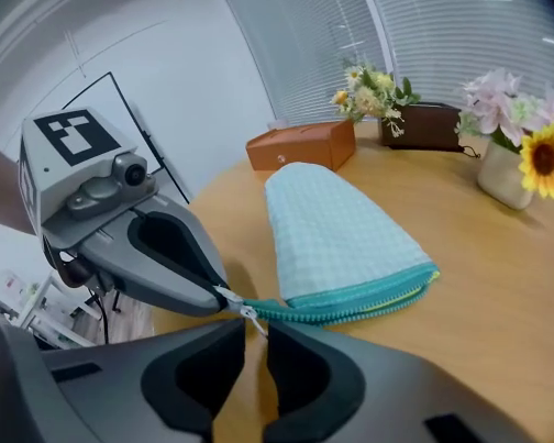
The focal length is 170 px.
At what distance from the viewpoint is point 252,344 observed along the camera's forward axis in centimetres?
12.2

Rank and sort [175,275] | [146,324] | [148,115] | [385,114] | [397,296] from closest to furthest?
[175,275], [397,296], [385,114], [146,324], [148,115]

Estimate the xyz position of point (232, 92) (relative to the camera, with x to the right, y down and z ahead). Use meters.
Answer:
(-0.394, -1.245, 1.373)

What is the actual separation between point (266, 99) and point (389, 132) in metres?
1.57

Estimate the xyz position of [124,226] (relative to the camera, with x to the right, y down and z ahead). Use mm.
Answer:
(-105, 1, 89)

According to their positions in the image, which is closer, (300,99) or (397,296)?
(397,296)

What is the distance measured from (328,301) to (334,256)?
0.121 ft

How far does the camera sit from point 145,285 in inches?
2.95

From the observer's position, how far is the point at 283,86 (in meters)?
1.21

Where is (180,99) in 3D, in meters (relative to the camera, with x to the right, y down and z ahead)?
(-0.844, -1.151, 1.221)

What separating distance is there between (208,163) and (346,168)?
62.41 inches

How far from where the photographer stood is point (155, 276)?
0.265ft

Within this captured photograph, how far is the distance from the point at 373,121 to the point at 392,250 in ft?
2.54

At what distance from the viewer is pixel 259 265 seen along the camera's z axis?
0.633ft

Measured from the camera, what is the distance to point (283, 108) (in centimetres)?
139.7

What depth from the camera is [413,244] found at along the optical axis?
135 mm

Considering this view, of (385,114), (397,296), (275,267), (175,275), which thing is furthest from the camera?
(385,114)

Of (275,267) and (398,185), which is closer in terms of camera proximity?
(275,267)

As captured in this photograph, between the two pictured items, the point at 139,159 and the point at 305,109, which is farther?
the point at 305,109

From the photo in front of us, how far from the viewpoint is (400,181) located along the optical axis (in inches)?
9.89

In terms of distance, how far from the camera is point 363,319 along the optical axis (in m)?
0.12

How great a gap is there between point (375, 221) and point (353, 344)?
0.13 metres

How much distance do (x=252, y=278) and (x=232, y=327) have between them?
95 millimetres
